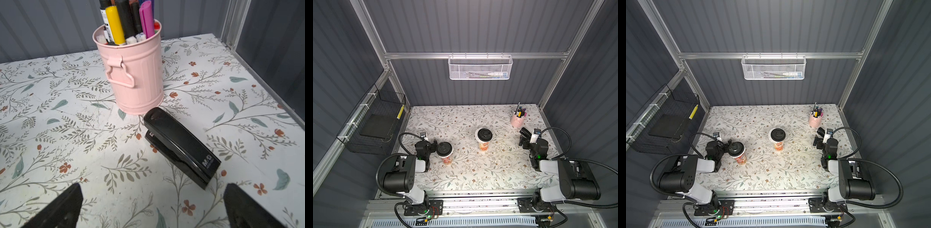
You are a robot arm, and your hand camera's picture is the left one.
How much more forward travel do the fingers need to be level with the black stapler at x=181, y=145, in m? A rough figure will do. 0.06
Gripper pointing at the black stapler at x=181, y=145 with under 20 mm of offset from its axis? no
